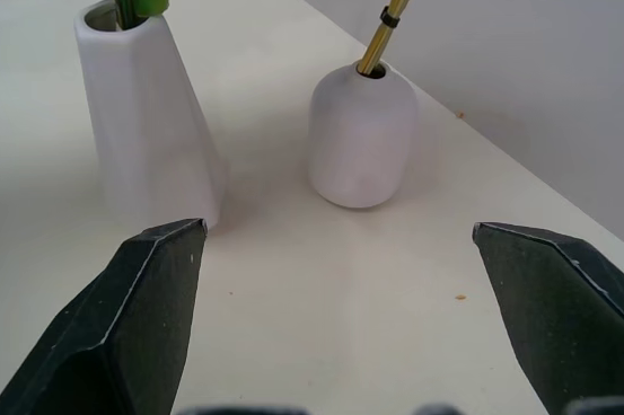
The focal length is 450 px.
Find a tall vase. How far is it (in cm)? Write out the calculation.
Pixel: (161, 166)
Edges: (93, 126), (199, 106)
Span in pixels = √((199 − 93)² + (126 − 106)²) = 108 px
Physical span ≈ 5.7 cm
Depth = focal length × physical span ÷ span in pixels = 450 × 5.7 ÷ 108 = 23.8 cm
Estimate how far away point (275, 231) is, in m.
0.304
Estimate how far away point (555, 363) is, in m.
0.074
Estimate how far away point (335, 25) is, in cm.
49.2
